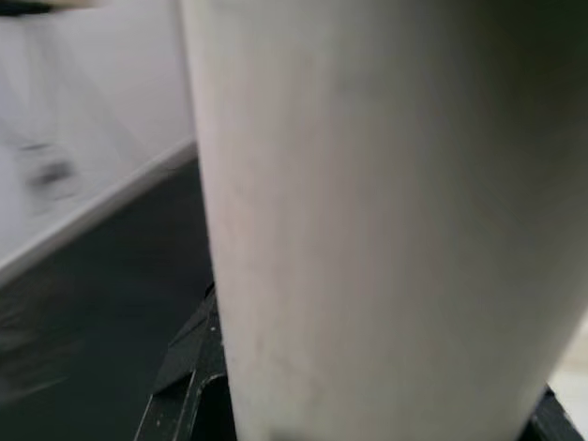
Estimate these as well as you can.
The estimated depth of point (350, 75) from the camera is 42 millimetres.
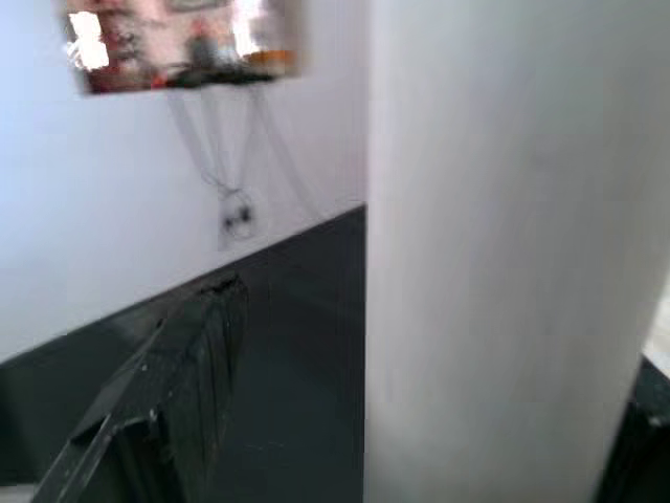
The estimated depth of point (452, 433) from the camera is 60 millimetres.
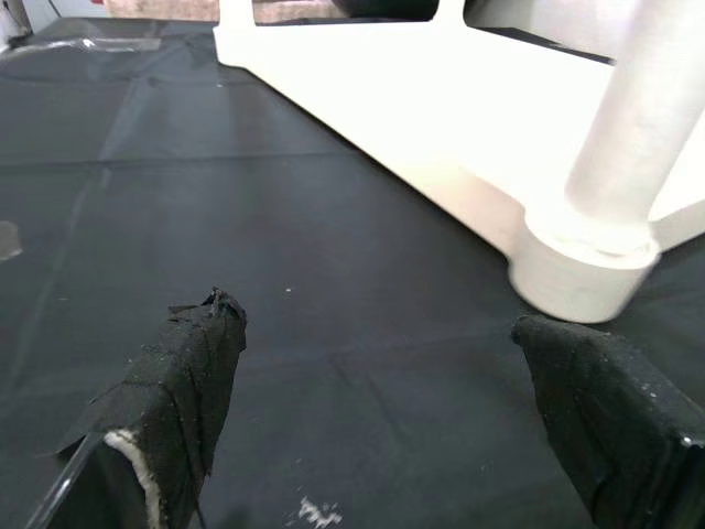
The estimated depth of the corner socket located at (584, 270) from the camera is 201 millimetres.
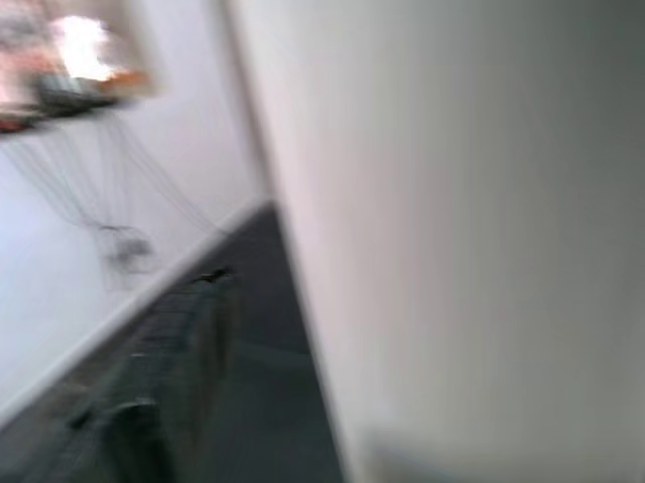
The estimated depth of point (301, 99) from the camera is 75 millimetres.
